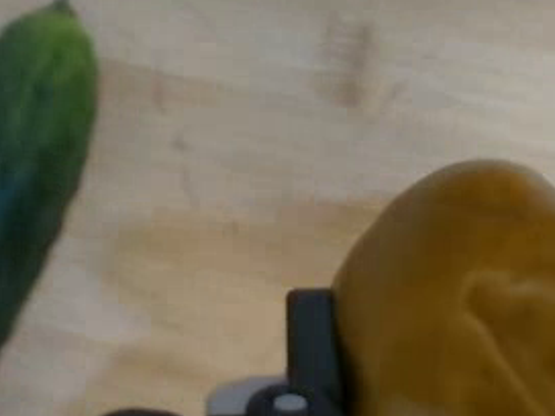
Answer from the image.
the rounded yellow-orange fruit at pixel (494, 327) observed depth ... 0.156 metres.
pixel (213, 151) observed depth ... 0.325 metres.
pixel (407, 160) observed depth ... 0.319 metres.
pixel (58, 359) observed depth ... 0.323 metres.
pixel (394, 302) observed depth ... 0.162 metres.
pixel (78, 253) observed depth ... 0.326 metres.
